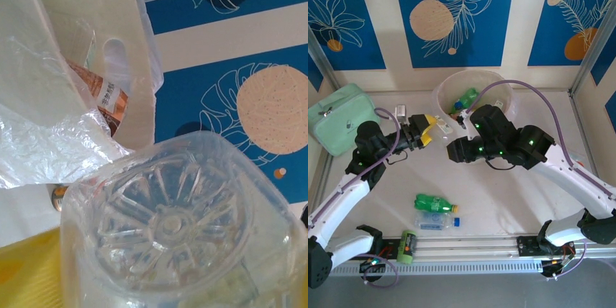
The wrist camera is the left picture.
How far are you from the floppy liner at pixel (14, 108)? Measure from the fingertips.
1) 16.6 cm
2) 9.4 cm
2) 9.4 cm
